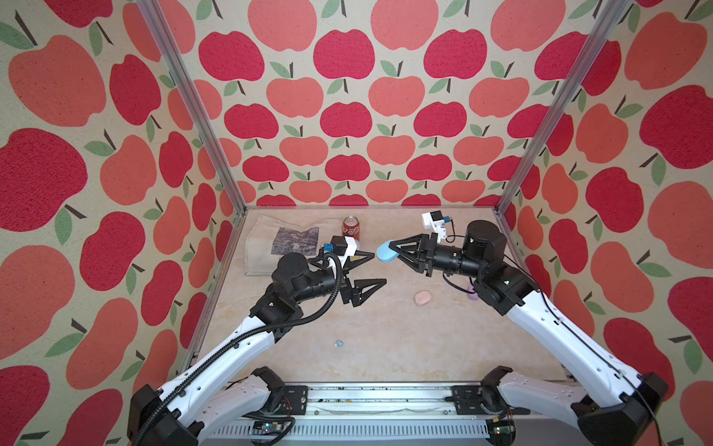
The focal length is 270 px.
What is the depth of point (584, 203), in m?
0.80
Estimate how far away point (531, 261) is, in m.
1.05
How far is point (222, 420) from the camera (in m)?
0.53
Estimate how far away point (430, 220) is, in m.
0.64
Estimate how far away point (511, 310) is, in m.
0.49
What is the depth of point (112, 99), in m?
0.61
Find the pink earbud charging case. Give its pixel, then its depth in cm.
(421, 298), 92.8 cm
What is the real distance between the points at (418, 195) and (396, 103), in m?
0.43
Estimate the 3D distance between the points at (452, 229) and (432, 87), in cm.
55.5
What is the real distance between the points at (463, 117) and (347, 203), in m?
0.59
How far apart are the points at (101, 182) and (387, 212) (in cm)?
93.7
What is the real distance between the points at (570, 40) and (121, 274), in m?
1.35
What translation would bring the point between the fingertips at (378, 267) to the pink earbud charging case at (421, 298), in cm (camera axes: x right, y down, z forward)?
17.1, 14.3, 30.3
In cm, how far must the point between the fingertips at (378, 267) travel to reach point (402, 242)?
7.9
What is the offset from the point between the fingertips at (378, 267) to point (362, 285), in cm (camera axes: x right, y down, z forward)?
-3.8, 2.9, -6.8
